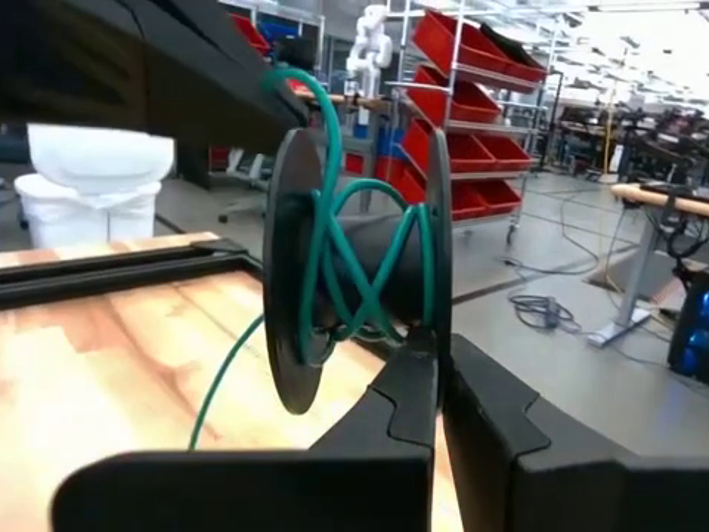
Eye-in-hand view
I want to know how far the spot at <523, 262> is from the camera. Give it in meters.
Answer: From the lens, the spot at <523, 262> is about 3.42 m away.
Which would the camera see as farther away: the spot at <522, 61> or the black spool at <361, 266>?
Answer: Ranking the spot at <522, 61> and the black spool at <361, 266> by depth, the farther comes out as the spot at <522, 61>.
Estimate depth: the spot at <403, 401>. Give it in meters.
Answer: The camera sees the spot at <403, 401> at a depth of 0.07 m.
